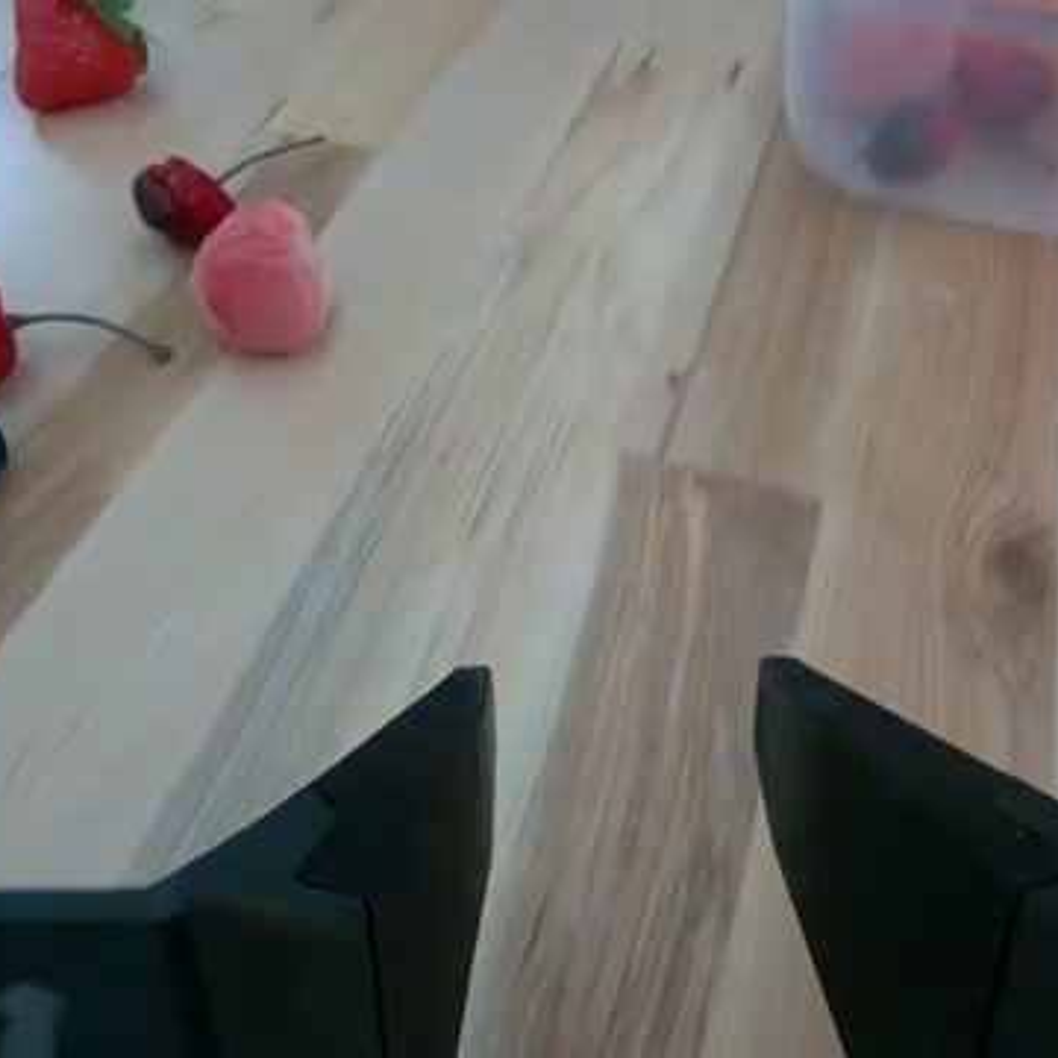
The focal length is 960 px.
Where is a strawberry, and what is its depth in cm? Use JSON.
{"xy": [83, 63], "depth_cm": 26.0}
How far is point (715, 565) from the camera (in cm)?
17.3
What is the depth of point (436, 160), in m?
0.255
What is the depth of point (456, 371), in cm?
20.4
